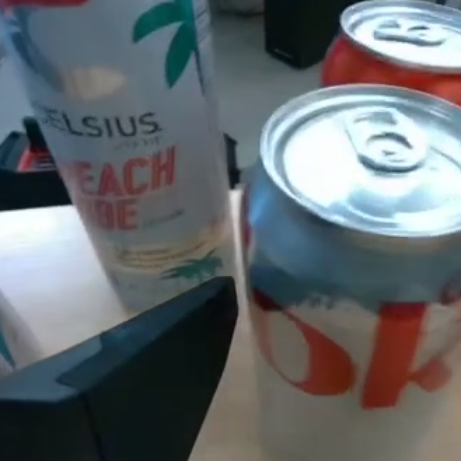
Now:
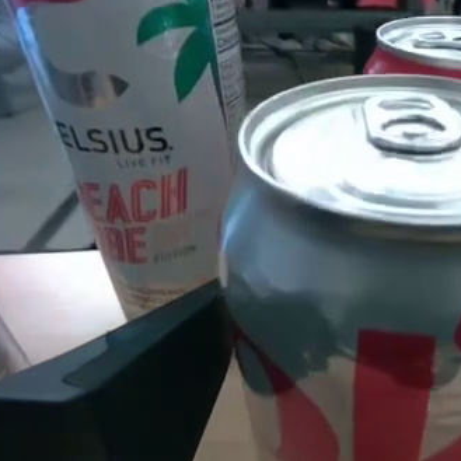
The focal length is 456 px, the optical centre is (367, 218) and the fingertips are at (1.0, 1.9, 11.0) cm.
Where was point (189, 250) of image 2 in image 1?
[177, 214]
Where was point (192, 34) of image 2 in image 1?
[180, 28]
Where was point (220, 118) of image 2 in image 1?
[203, 99]
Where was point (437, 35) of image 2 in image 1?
[393, 25]
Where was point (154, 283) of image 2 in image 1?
[143, 245]
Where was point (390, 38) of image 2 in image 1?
[350, 24]
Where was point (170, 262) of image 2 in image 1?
[158, 226]
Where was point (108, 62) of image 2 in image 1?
[105, 59]
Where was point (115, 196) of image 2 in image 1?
[108, 173]
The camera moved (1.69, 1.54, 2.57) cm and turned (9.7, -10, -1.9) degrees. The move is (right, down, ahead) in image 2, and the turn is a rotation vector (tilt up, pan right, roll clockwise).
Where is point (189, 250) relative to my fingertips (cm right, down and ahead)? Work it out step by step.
Same point in image 1: (177, 214)
Lens distortion: small
Without the rotation = (177, 214) rotated by (-9.7, 10, 1.9) degrees = (262, 285)
Parallax in x = 262 − 189 = 73 px
Pixels from centre = 262 − 367 = -105 px
Depth = (focal length × move right − pixels from centre × move ahead) / parallax = (456 × 1.69 − (-105) × 2.57) / 73 = (770.64 − (-269.85)) / 73 = 1040.49 / 73 = 14.3 cm
Right of the camera = (x − centre x) × depth / focal length = (189 − 367) × 14.3 / 456 = -5.6 cm
Down from the camera = (y − centre y) × depth / focal length = (250 − 218) × 14.3 / 456 = 1.0 cm
Offset = (right, down, depth) − fingertips = (-5.6, 1.0, 14.3) − (1.0, 1.9, 11.0) = (-6.6, -0.9, 3.3) cm
Is that point where the fingertips would close? no
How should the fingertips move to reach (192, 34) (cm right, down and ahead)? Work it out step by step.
Same point in image 1: (180, 28)
Lens distortion: small
Without the rotation = (180, 28) rotated by (-9.7, 10, 1.9) degrees = (279, 116)
Parallax in x = 279 − 192 = 87 px
Pixels from centre = 279 − 367 = -88 px
Depth = (focal length × move right − pixels from centre × move ahead) / parallax = (456 × 1.69 − (-88) × 2.57) / 87 = (770.64 − (-226.16)) / 87 = 996.8 / 87 = 11.5 cm
Right of the camera = (x − centre x) × depth / focal length = (192 − 367) × 11.5 / 456 = -4.4 cm
Down from the camera = (y − centre y) × depth / focal length = (34 − 218) × 11.5 / 456 = -4.6 cm
Offset = (right, down, depth) − fingertips = (-4.4, -4.6, 11.5) − (1.0, 1.9, 11.0) = (-5.4, -6.5, 0.5) cm
Is that point where the fingertips would close? no
